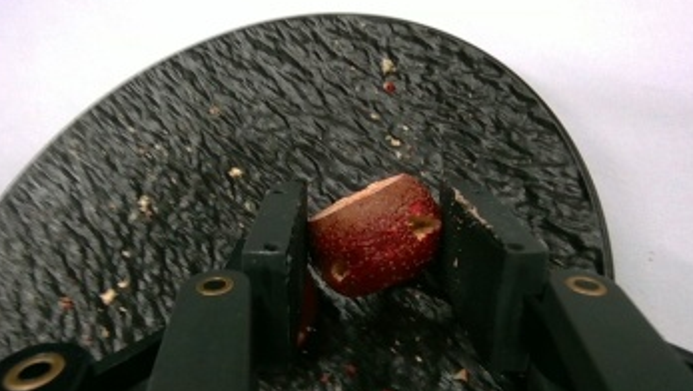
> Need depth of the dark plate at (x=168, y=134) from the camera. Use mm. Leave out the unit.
179
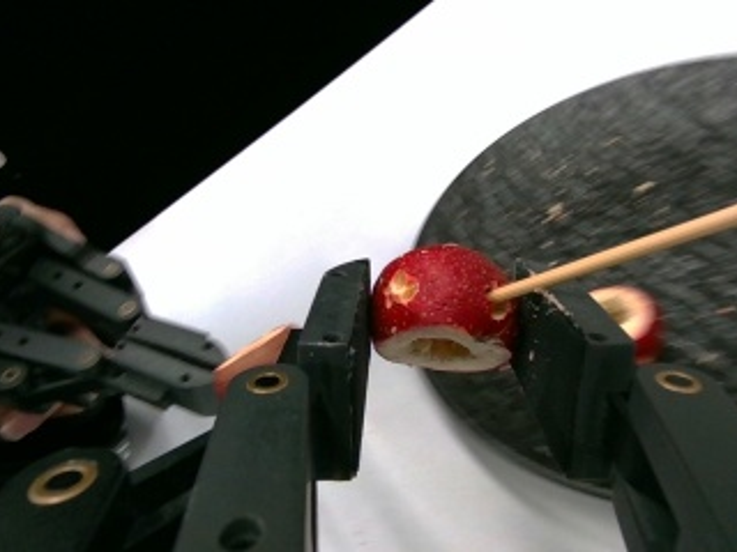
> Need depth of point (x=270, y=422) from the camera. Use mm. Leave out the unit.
62
